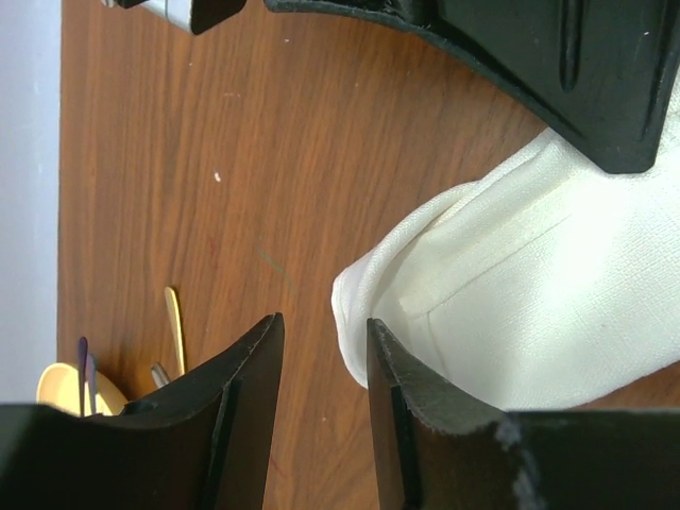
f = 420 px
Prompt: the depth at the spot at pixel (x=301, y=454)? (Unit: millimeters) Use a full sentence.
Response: The spot at pixel (x=301, y=454) sits 247 mm from the camera.

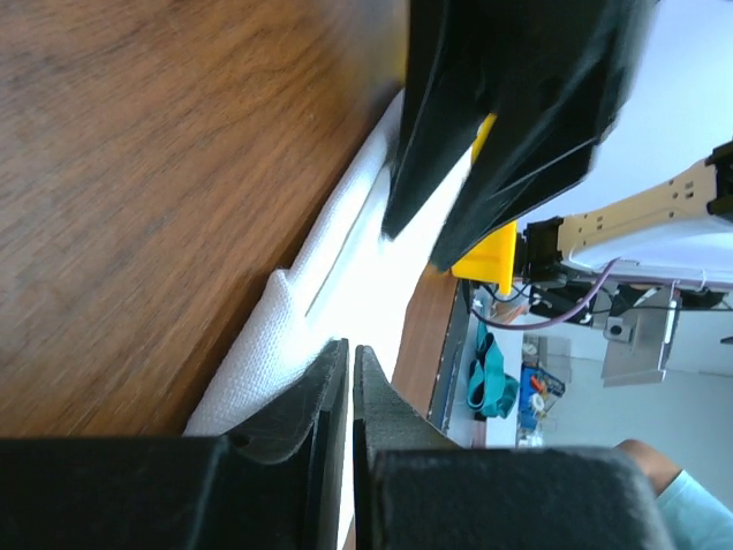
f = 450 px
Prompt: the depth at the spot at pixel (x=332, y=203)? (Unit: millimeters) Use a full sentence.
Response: The spot at pixel (x=332, y=203) sits 155 mm from the camera.

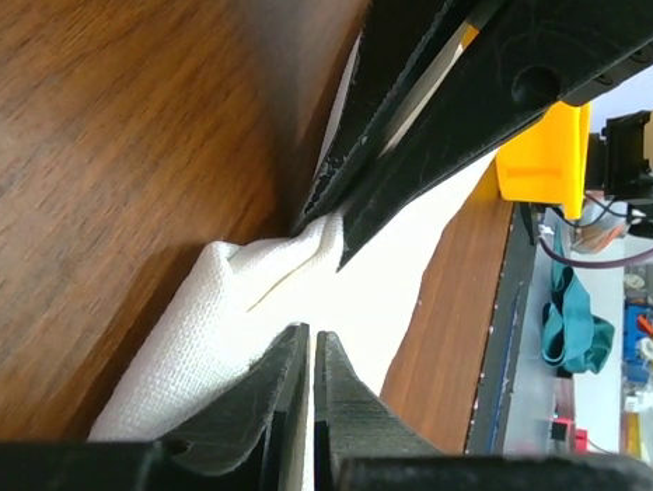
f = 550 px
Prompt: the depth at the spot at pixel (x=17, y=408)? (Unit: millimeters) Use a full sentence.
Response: The spot at pixel (x=17, y=408) sits 89 mm from the camera.

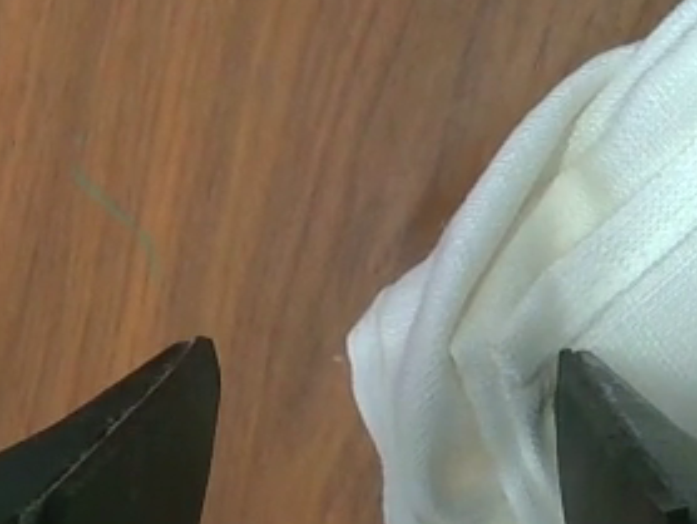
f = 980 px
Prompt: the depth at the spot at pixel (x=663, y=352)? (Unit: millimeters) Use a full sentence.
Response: The spot at pixel (x=663, y=352) sits 162 mm from the camera.

